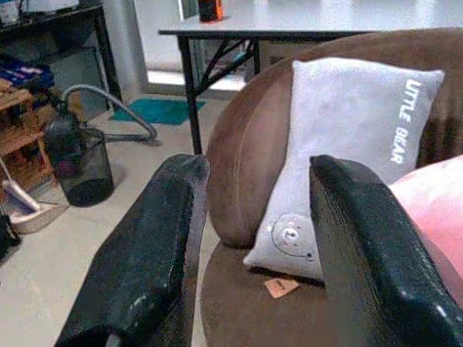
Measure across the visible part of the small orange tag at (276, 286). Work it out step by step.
Actual size ≈ 4.5 cm
Edge pixels: (268, 291), (292, 279)
Apparent size = √((292 - 268)² + (291 - 279)²) = 27 px
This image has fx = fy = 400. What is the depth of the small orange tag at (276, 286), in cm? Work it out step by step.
Distance from the camera = focal length · actual size / apparent size = 400 · 4.5 / 27 = 66.7 cm
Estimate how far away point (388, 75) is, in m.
0.688
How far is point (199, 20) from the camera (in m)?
1.224
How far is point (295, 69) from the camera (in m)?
0.797
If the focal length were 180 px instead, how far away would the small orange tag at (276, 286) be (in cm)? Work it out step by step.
Distance from the camera = focal length · actual size / apparent size = 180 · 4.5 / 27 = 30.0 cm
